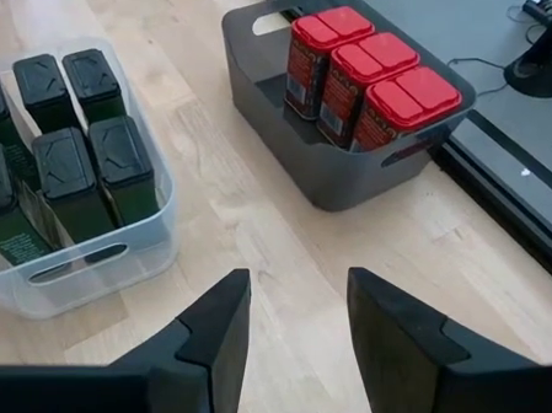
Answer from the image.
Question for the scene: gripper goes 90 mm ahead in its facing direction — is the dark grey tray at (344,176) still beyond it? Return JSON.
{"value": true}
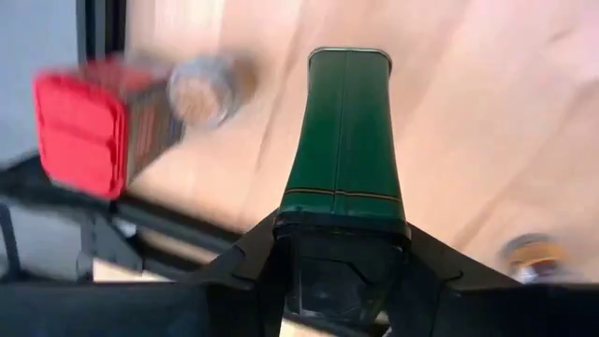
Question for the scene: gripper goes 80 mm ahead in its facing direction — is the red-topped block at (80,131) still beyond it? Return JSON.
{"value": false}
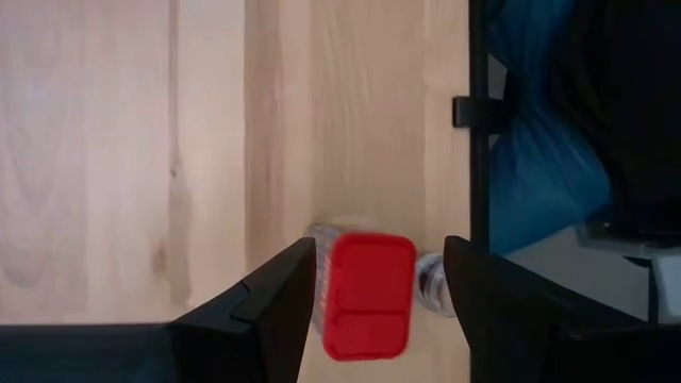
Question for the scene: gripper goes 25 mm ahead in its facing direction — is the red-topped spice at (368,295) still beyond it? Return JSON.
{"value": true}
